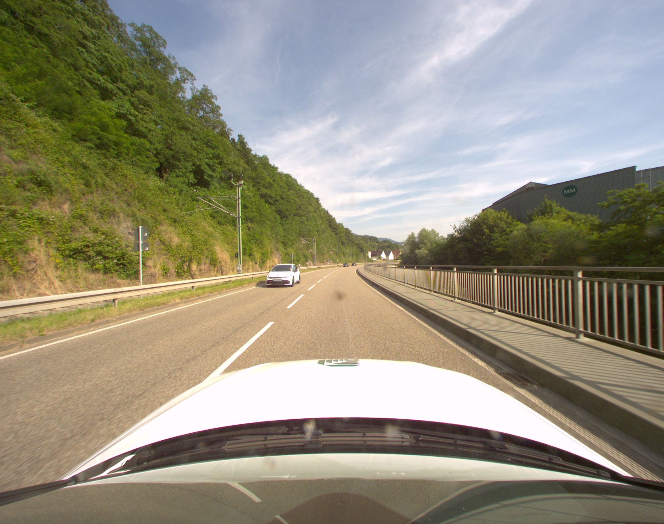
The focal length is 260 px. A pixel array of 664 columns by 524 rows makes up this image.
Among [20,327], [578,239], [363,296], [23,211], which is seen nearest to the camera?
[20,327]

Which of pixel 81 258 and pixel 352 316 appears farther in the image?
pixel 81 258

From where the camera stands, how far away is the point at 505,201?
5659 centimetres

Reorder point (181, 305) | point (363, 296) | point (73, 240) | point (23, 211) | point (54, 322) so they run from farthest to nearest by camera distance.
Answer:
point (73, 240)
point (23, 211)
point (363, 296)
point (181, 305)
point (54, 322)

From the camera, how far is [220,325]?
20.9 ft

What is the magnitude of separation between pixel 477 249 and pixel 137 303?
54501 mm

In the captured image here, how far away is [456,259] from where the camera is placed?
184ft

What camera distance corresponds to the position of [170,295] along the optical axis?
9930 mm

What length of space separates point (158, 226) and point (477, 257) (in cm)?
5318

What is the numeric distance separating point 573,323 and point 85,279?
73.2 feet

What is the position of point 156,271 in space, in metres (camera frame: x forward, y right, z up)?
(21.70, -14.83, -0.84)

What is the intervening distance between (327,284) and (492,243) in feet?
143

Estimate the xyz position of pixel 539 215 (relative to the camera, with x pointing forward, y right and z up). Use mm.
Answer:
(41204, 33853, 7534)

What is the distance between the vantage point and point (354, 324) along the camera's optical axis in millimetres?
6239

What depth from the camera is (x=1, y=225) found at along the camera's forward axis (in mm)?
12260

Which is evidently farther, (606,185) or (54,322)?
(606,185)

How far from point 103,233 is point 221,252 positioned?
1595 centimetres

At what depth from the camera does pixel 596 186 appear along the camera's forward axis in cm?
4118

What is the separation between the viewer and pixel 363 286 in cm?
1666

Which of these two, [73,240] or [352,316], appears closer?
[352,316]

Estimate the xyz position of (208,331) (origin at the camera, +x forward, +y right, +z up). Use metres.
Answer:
(5.90, -2.84, -1.57)

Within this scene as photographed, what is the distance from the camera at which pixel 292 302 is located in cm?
1000

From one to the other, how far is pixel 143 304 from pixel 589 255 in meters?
36.4
